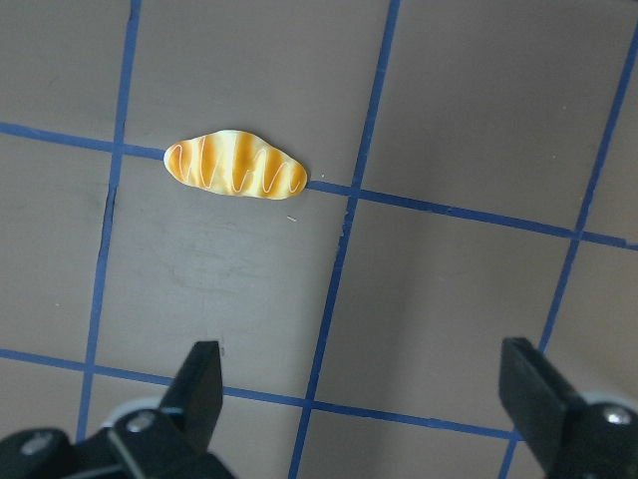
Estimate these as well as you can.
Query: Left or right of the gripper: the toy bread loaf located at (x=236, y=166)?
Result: left
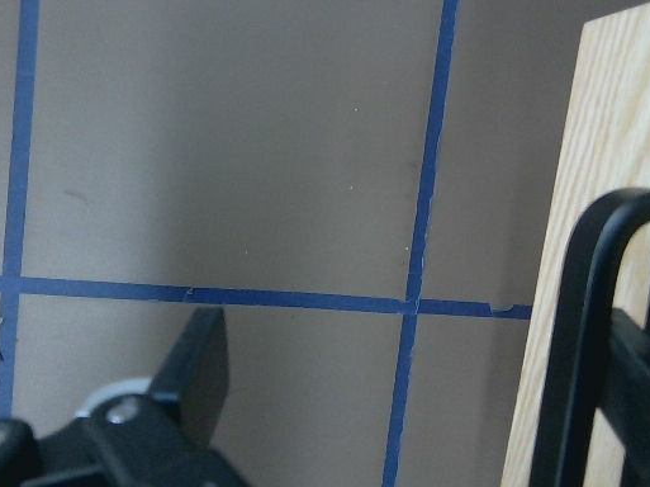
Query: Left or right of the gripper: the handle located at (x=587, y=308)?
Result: right
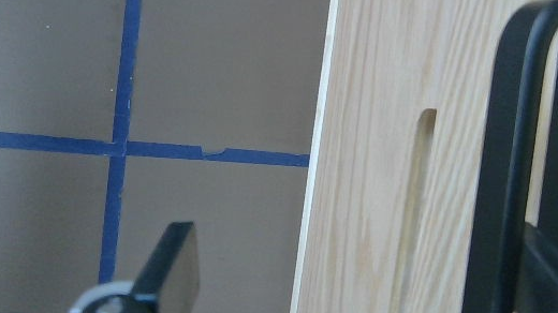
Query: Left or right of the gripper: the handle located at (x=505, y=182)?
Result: right
